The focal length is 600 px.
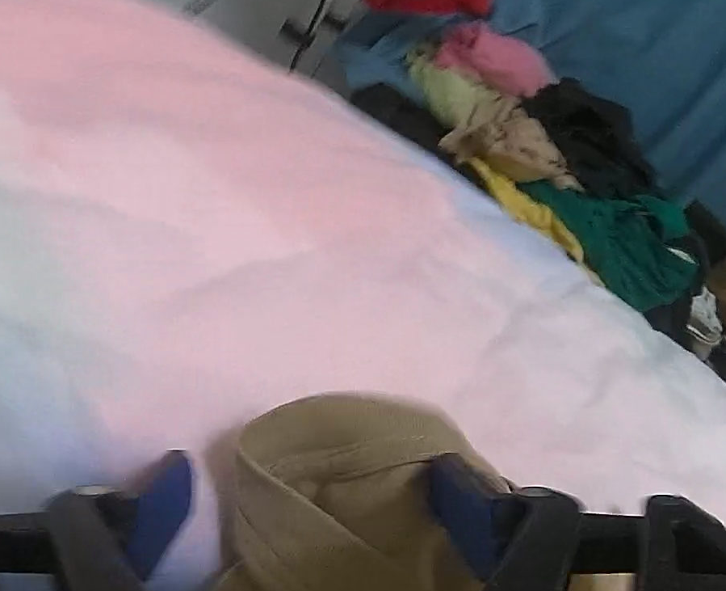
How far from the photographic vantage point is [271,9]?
1.27 m

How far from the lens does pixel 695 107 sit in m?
1.31

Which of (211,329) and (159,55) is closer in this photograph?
(211,329)

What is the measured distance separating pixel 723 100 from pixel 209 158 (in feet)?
4.83

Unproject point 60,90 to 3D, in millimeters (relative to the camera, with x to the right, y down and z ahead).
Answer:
(-156, -109, 272)

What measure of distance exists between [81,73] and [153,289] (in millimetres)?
145

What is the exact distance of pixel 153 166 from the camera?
28.2 centimetres

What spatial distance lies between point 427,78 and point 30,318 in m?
1.02

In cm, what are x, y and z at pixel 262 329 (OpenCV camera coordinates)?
(-4.5, 1.5, 26.7)

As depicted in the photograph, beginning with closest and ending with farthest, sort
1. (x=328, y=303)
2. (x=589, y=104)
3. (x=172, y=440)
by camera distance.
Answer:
(x=172, y=440) < (x=328, y=303) < (x=589, y=104)

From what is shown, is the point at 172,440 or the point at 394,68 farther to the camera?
the point at 394,68

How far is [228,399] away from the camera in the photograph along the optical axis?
0.23 m

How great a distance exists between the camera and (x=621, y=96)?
134.8 cm

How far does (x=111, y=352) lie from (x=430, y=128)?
918 mm

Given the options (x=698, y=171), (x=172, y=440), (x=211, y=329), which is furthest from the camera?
(x=698, y=171)

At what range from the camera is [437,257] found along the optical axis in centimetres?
39.0

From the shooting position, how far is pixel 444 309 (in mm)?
361

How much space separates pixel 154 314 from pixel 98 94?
140mm

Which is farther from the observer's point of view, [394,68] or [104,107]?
[394,68]

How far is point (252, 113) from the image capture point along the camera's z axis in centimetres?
36.0

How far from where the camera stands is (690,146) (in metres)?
1.38

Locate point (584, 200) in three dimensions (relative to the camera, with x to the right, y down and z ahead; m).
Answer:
(0.423, -0.182, 1.080)

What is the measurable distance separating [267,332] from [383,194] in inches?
6.48
